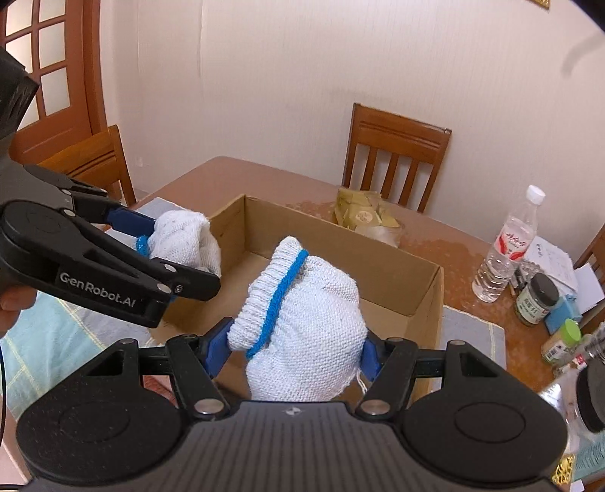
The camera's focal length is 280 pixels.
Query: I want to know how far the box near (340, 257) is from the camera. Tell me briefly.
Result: The box near (340, 257) sits about 38.1 cm away.
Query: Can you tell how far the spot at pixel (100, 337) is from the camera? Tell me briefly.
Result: 31.0 cm or so.
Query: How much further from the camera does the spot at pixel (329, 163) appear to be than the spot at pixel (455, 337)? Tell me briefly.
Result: About 81.6 cm.
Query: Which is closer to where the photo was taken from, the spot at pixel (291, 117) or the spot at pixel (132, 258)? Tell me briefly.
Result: I'd say the spot at pixel (132, 258).
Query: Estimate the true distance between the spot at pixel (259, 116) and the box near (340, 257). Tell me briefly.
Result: Roughly 105.1 cm in a straight line.
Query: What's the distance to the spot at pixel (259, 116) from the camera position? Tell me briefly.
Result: It's about 117.3 cm away.
